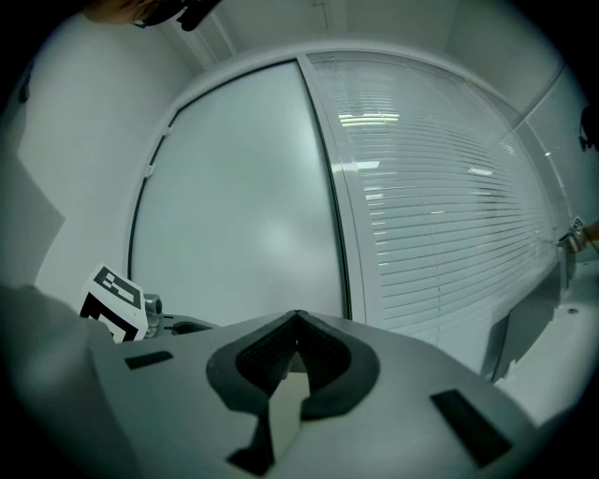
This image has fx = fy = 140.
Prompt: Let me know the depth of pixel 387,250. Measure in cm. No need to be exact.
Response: 25 centimetres

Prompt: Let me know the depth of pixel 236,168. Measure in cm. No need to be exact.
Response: 35 centimetres

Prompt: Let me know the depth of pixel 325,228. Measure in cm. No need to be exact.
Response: 28 centimetres

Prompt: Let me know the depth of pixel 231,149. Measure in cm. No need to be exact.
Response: 37 centimetres

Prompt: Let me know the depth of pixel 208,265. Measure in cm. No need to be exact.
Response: 32 centimetres

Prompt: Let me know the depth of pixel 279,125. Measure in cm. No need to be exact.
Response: 35 centimetres

